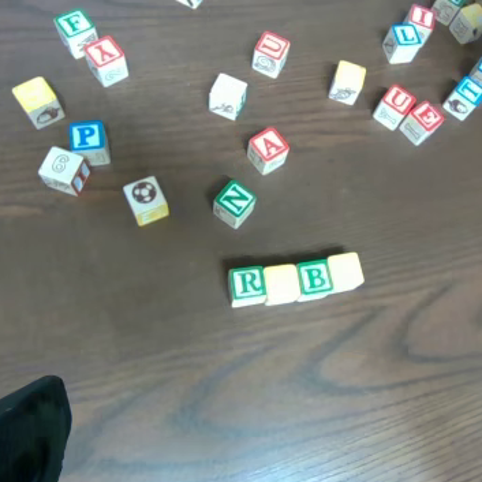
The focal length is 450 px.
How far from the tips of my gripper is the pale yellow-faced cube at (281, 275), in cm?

30.2 cm.

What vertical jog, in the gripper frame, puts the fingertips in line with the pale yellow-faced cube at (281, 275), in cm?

12.6 cm down.

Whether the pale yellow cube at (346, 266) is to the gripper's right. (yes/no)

Yes.

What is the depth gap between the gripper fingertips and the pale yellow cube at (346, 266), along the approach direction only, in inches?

11.4 in.

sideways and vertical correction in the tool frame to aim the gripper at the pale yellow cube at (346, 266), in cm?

6.0 cm right / 12.6 cm down.

